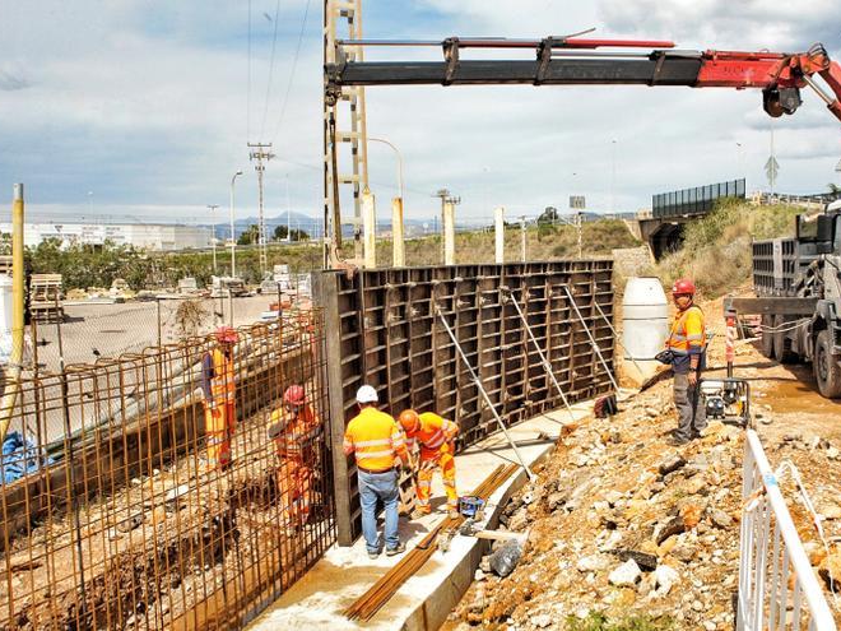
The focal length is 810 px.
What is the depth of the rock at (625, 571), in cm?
636.7
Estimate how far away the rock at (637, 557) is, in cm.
638.3
